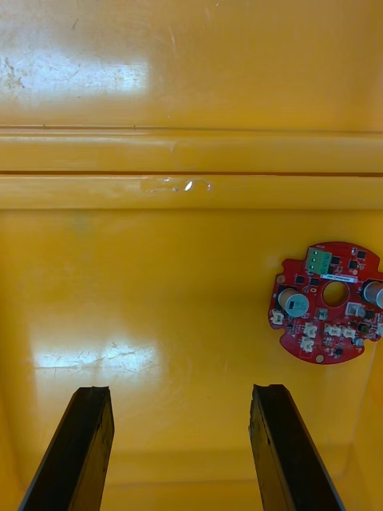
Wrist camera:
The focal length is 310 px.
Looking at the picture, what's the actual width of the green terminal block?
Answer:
The breadth of the green terminal block is about 1.6 centimeters.
